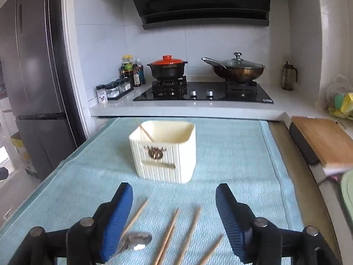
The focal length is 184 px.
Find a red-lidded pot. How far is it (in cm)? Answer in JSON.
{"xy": [167, 68], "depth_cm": 102.3}
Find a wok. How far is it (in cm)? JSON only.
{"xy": [239, 69], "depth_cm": 86.4}
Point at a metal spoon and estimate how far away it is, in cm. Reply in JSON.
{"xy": [135, 239], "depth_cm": 33.7}
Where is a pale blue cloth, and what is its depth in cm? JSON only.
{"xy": [235, 146], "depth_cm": 63.2}
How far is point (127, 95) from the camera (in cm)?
114.0
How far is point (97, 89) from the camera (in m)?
0.985
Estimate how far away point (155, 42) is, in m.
1.278
